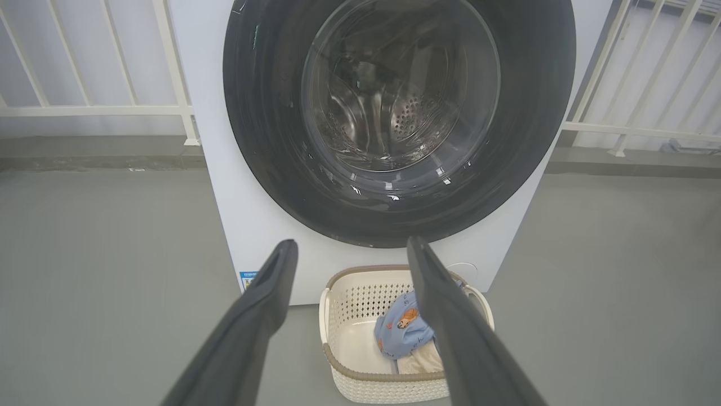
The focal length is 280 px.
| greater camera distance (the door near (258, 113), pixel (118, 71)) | pixel (118, 71) |
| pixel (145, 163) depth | 108.9 cm |
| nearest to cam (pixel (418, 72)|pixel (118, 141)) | pixel (418, 72) |
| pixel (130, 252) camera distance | 73.4 cm |
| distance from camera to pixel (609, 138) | 138.4 cm |
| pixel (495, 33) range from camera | 35.2 cm |
